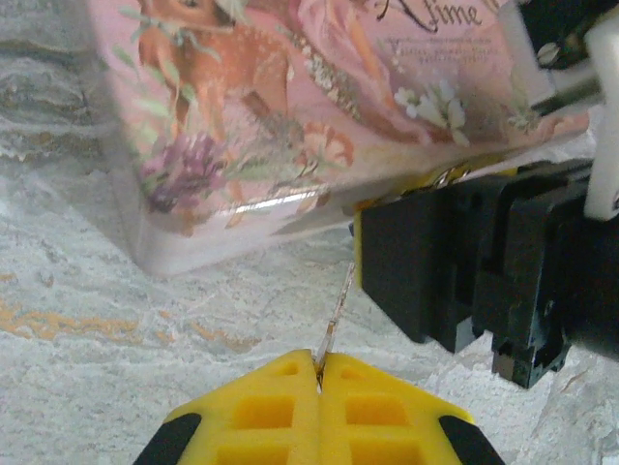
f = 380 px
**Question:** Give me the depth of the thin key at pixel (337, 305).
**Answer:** 20.2 cm

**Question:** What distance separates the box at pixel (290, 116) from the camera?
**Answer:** 11.5 cm

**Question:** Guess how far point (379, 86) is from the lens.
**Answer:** 13.2 cm

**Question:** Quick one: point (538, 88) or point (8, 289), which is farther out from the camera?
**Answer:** point (8, 289)

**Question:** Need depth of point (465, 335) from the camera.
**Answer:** 13.9 cm

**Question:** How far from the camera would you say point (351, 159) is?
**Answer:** 12.2 cm

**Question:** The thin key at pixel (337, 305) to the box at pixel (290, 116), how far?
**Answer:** 11.5 cm

